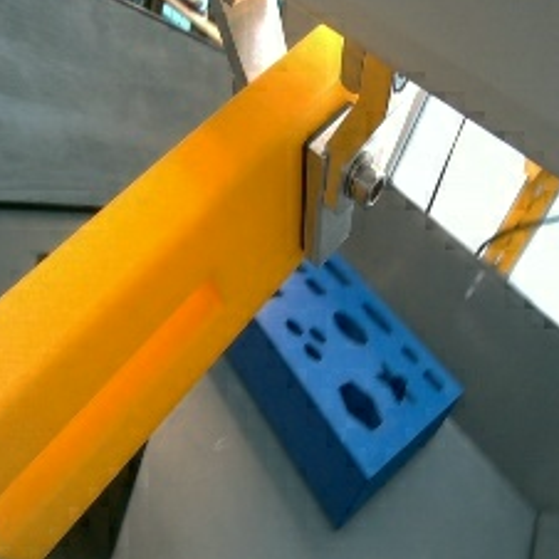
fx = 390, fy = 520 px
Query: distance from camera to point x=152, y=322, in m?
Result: 0.102 metres
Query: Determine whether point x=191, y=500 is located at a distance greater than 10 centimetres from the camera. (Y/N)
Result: Y
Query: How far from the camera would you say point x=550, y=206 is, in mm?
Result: 493 millimetres
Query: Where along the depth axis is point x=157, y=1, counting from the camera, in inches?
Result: 124.3 inches
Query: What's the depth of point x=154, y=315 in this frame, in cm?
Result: 10.1 centimetres
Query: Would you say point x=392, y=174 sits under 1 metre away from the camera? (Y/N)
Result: Y
